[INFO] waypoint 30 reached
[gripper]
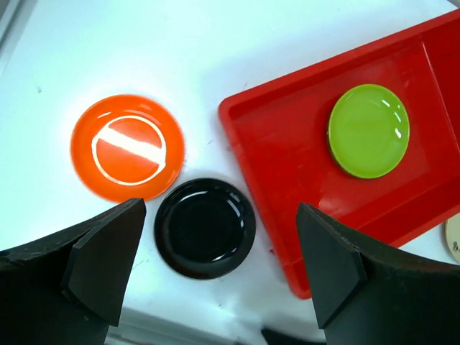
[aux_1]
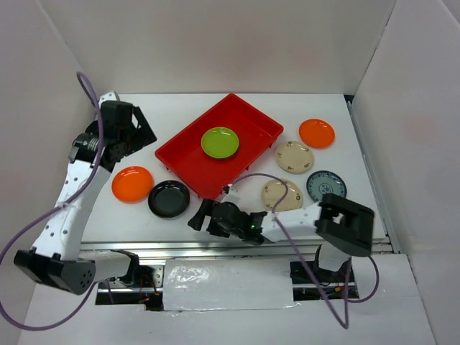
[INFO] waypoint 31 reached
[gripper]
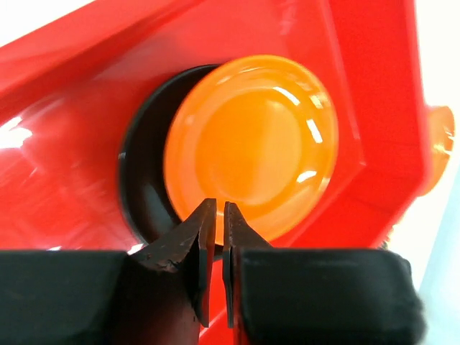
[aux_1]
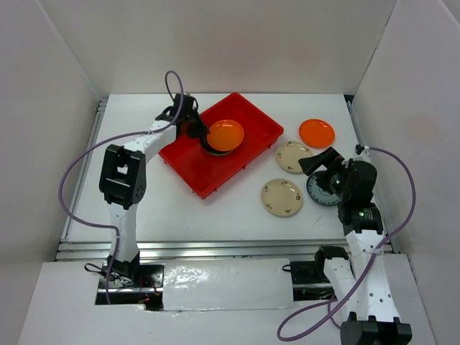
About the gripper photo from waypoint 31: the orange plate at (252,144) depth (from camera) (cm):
22.6
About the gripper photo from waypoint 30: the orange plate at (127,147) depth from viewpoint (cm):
40.0
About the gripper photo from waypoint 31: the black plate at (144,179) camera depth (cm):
18.9
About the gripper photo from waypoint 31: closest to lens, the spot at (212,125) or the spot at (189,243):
spot at (189,243)
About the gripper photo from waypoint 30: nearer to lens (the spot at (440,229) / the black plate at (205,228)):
black plate at (205,228)
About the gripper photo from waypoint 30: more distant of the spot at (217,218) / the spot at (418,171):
spot at (418,171)
